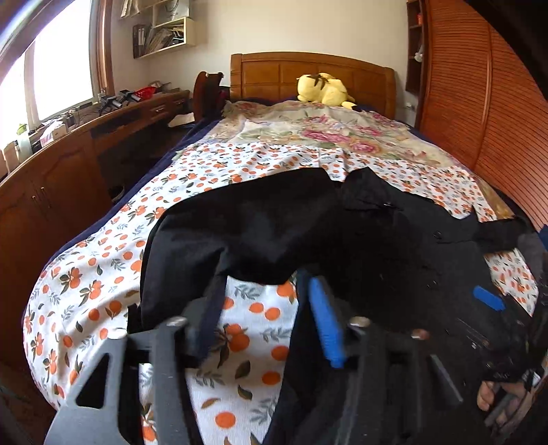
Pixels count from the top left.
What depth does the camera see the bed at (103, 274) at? About 27.5 cm.
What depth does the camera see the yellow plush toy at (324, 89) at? About 123.0 cm.
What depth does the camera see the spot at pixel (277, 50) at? About 122.3 cm.
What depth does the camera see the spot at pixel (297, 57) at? About 122.0 cm.
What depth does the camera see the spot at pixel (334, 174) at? About 54.2 cm.
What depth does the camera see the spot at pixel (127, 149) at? About 95.7 cm.
